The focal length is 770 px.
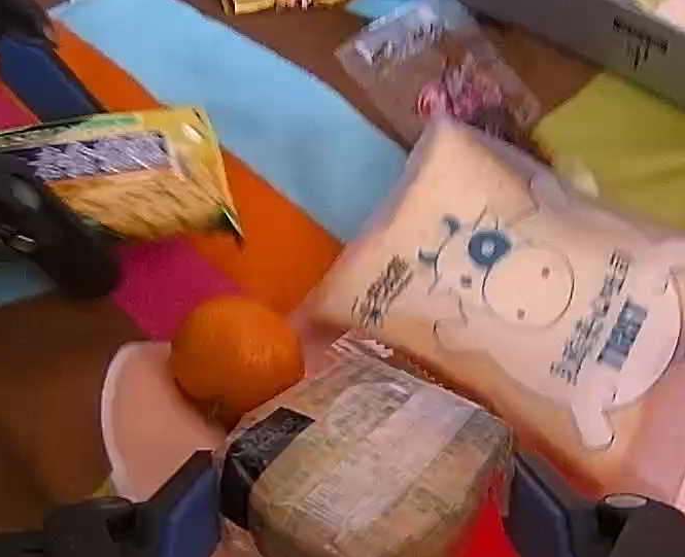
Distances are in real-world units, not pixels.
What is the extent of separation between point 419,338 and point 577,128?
0.116 metres

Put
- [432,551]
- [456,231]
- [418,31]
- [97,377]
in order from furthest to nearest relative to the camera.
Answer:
[418,31] → [456,231] → [97,377] → [432,551]

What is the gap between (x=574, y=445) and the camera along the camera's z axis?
0.623 ft

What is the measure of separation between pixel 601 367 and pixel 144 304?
0.442ft

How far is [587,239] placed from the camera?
221 mm

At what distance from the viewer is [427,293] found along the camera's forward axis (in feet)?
0.705

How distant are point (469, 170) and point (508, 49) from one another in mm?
95

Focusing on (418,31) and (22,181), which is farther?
(418,31)

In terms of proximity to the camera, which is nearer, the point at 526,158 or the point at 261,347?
the point at 261,347

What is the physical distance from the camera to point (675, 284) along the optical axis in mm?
208

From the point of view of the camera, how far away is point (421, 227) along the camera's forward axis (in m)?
0.227

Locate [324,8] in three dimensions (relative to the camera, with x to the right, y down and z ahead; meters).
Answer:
(-0.009, -0.127, 0.344)

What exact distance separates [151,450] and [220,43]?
180 mm

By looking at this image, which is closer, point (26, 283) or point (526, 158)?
point (26, 283)

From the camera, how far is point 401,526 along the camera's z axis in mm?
122

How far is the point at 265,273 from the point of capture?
0.820ft

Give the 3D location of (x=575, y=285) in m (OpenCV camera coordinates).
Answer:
(0.067, 0.002, 0.214)

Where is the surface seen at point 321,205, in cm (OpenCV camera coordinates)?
(-0.7, -2.6, 26.9)

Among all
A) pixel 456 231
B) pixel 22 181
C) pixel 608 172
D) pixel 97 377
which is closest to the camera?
pixel 22 181

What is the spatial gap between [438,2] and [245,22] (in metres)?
0.084

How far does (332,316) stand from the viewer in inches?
8.52

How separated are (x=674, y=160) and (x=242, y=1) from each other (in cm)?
19.5

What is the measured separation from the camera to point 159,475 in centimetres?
17.6
